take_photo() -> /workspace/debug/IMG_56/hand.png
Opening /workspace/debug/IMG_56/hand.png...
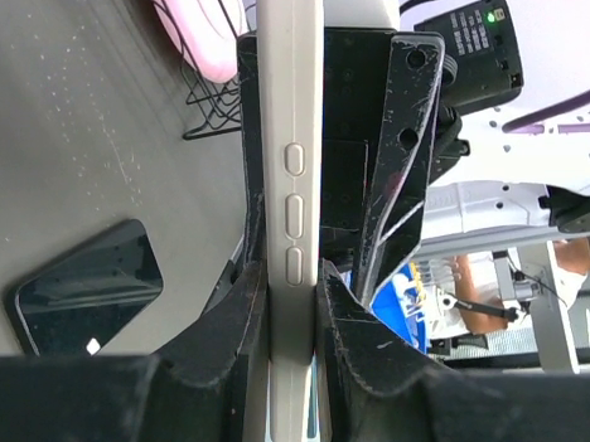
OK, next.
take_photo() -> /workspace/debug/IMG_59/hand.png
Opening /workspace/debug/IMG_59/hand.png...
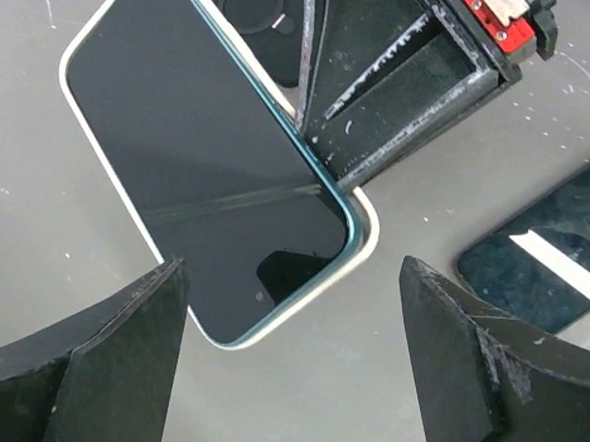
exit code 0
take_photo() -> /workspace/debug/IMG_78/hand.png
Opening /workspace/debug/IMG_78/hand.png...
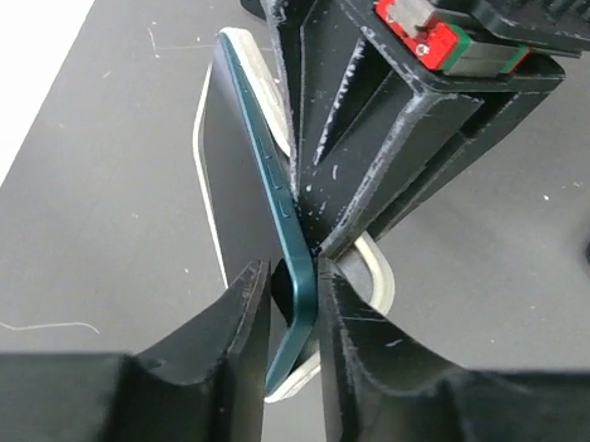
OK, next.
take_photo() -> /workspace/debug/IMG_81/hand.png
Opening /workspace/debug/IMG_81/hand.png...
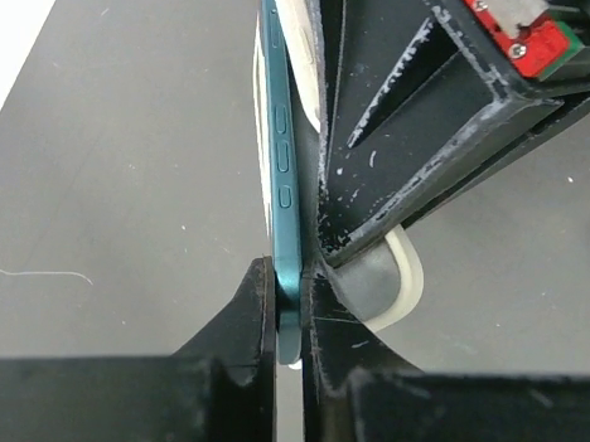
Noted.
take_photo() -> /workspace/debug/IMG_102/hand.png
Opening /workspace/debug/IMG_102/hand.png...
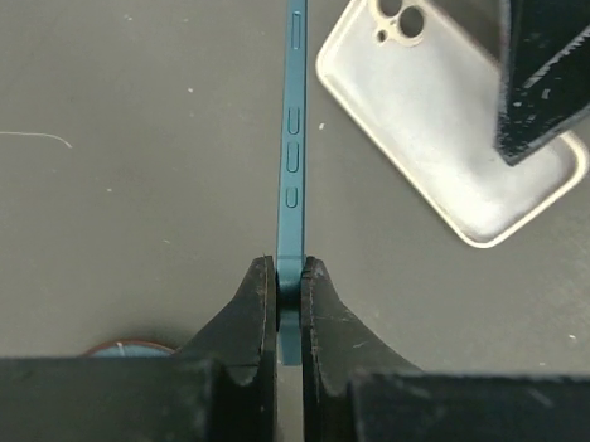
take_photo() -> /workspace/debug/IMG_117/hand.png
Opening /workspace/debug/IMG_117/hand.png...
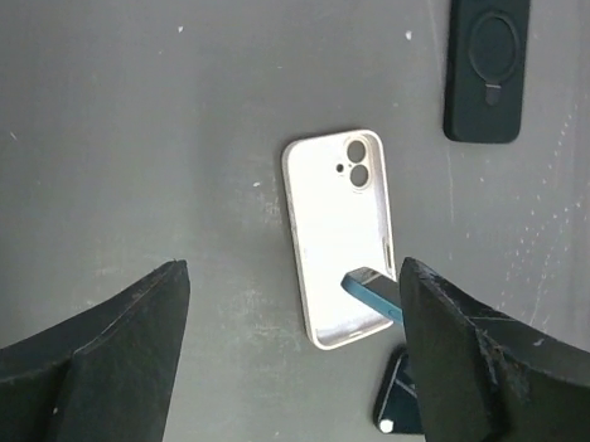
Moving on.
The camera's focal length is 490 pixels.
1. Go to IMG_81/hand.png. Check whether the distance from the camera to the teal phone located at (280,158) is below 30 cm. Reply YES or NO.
YES.
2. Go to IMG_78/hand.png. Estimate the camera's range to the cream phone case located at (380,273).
14.1 cm.
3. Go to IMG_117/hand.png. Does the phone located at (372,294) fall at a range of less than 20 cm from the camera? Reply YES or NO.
NO.
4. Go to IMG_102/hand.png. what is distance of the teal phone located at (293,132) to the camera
15.5 cm.
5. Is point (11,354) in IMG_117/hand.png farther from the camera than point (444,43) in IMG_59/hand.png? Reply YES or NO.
NO.
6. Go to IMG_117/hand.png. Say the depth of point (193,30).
29.3 cm.
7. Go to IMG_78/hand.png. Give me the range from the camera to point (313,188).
14.8 cm.
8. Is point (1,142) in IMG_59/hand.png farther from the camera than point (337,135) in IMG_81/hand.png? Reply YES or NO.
YES.
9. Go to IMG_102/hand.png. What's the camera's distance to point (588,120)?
25.4 cm.
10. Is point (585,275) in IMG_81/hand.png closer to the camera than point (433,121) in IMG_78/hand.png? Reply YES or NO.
NO.
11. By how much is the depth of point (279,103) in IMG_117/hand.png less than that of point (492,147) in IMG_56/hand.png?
6.4 cm.
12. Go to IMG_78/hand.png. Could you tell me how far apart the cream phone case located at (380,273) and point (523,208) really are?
16.5 cm.
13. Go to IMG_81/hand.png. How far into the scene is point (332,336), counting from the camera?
8.8 cm.
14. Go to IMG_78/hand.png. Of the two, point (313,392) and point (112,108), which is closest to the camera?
Point (313,392).
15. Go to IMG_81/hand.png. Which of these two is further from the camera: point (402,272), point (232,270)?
Point (232,270).
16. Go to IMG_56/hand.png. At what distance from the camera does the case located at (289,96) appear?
10.2 cm.
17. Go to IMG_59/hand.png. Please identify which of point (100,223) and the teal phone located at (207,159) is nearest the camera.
The teal phone located at (207,159).
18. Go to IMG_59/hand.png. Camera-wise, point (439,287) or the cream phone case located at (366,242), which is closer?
Point (439,287).
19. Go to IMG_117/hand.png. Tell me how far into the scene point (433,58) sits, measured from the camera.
37.2 cm.
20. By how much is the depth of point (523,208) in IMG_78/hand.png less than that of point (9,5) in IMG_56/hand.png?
6.8 cm.
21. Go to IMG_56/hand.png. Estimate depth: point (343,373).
6.8 cm.
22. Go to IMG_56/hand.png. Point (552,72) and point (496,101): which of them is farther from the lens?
Point (552,72).
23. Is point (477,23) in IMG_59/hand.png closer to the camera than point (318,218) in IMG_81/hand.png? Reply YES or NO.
YES.
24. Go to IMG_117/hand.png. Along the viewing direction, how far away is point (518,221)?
44.0 cm.
